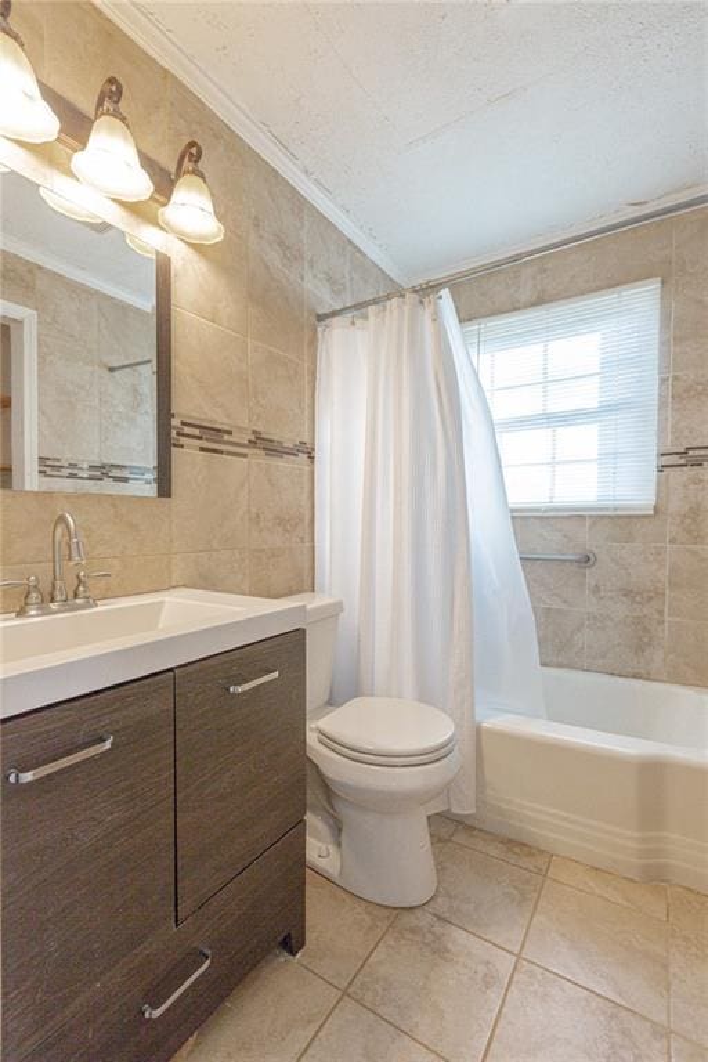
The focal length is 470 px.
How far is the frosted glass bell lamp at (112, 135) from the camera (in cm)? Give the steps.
Endpoints: (105, 81), (143, 202)
True size: about 29.9 cm
Apparent size = sqrt((143 - 105)^2 + (202 - 81)^2) = 127 px
Distance from the camera = focal length * true size / apparent size = 470 * 29.9 / 127 = 110.7 cm
